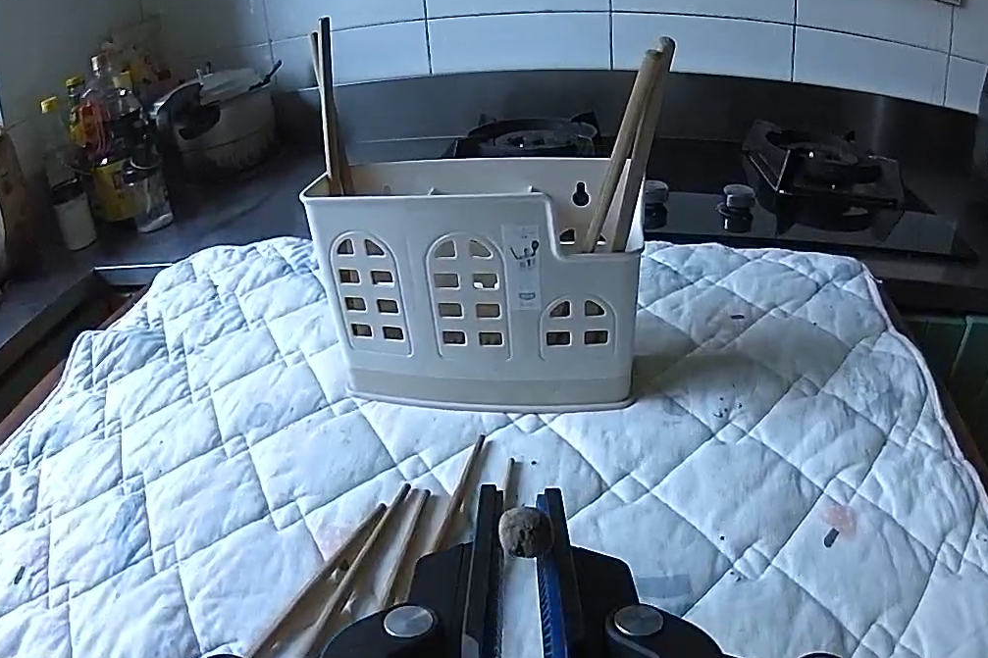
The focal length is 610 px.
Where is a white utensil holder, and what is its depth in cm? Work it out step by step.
Position in the image: (461, 295)
Opposite edges: (327, 284), (637, 284)
Size in the image = 637 - 327 = 310 px
Physical size ≈ 18.3 cm
Depth = focal length · physical size / size in the image = 610 · 18.3 / 310 = 36.0 cm
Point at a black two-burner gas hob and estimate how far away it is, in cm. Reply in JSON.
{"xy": [794, 189], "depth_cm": 72.8}
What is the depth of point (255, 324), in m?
0.49
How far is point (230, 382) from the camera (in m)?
0.42
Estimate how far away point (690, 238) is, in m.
0.64
